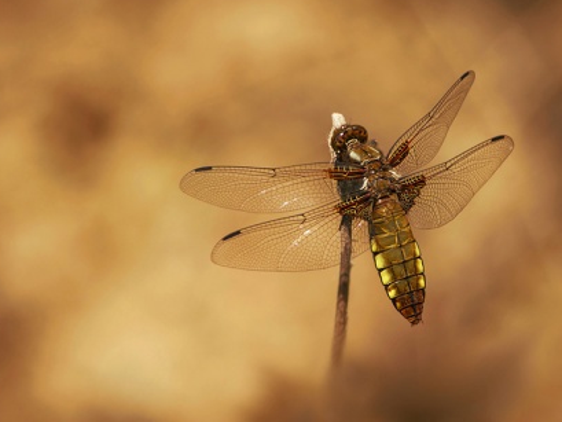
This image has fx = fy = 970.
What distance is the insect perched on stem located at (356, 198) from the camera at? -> around 19.8 centimeters
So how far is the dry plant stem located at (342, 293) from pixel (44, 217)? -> around 6.0 centimeters
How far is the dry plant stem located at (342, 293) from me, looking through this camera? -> around 18.6 centimeters
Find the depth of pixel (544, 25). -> around 20.6 centimeters
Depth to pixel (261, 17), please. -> around 20.5 centimeters
